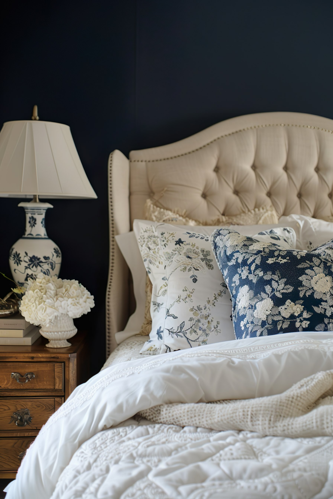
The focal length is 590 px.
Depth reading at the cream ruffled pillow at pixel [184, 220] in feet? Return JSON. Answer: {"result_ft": 8.7}
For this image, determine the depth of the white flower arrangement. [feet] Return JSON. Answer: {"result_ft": 7.6}
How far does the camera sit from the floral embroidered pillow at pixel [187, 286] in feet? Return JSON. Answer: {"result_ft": 7.2}
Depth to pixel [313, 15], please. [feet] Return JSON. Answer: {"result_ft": 9.5}
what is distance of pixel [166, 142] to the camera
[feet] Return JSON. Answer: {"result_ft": 9.5}
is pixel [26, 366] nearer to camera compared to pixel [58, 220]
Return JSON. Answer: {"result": true}
